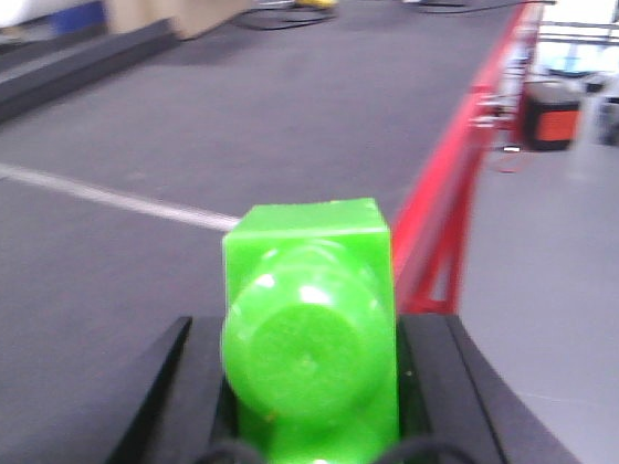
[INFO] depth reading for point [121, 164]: 0.86 m
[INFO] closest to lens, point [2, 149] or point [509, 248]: point [2, 149]
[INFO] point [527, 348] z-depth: 1.76 m
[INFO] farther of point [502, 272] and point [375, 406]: point [502, 272]
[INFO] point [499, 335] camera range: 1.81 m
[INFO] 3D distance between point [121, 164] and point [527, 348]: 1.42 m
